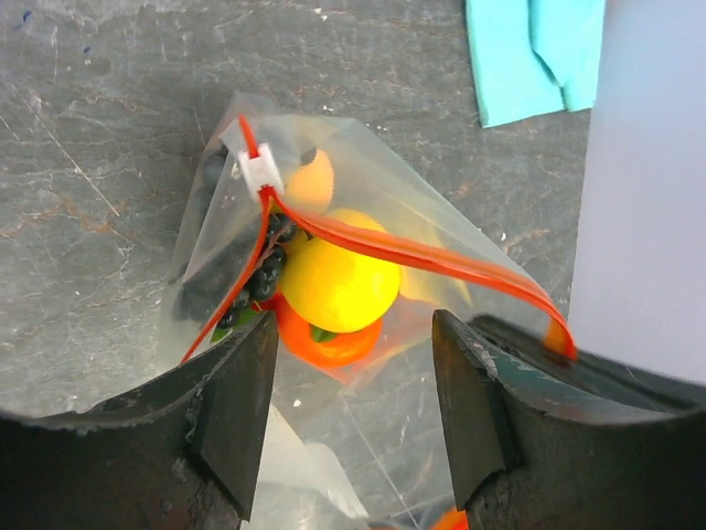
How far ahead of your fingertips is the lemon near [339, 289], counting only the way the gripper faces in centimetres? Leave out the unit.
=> 7.0
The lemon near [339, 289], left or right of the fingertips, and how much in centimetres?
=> left by 0.9
